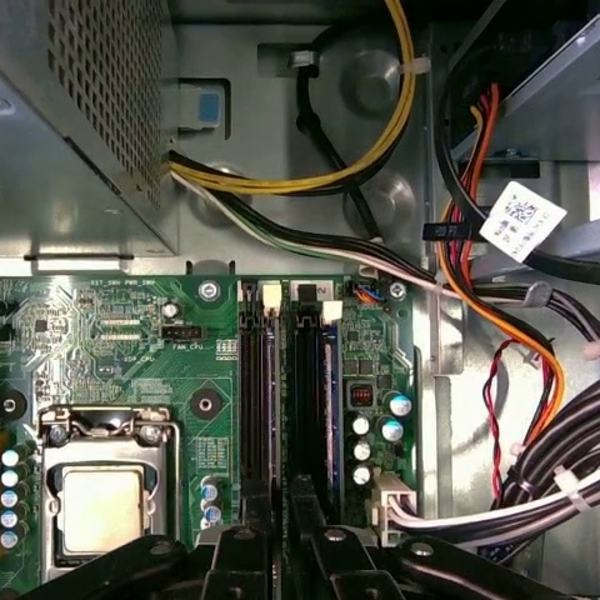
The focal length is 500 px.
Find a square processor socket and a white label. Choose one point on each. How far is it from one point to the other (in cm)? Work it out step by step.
Square processor socket: pixel (100, 518), depth ~ 18.1 cm
White label: pixel (523, 218), depth ~ 11.2 cm
Offset across the image ~ 15.2 cm
Depth offset = 18.1 - 11.2 = 6.9 cm
Distance = sqrt(offset across the image**2 + depth offset**2) = sqrt(15.2**2 + 6.9**2) = 16.7 cm
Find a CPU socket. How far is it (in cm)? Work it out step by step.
Location: (106, 456)
Edges: (41, 494), (179, 489)
Apparent size = sqrt((179 - 41)**2 + (494 - 489)**2) = 138 px
Physical size ~ 5.0 cm
Distance = focal length * physical size / apparent size = 500 * 5.0 / 138 = 18.1 cm
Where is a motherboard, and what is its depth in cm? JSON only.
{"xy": [15, 399], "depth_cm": 18.8}
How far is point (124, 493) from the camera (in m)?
0.181
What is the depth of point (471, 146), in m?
0.180
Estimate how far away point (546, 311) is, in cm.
20.5
